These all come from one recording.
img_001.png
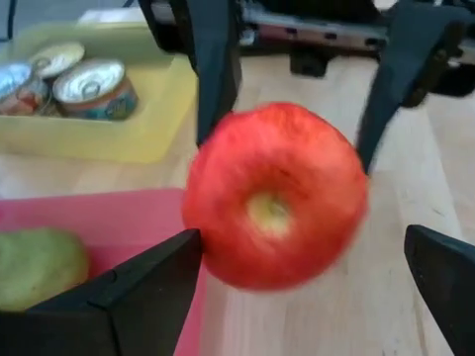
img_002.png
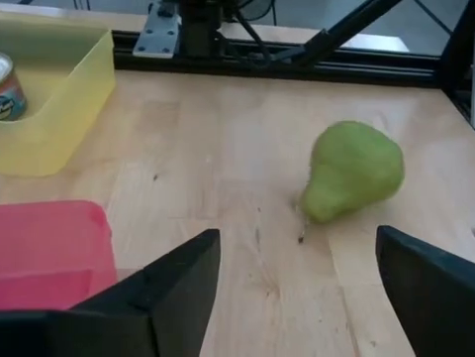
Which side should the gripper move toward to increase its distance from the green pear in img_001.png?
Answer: right
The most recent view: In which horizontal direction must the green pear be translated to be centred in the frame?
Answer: left
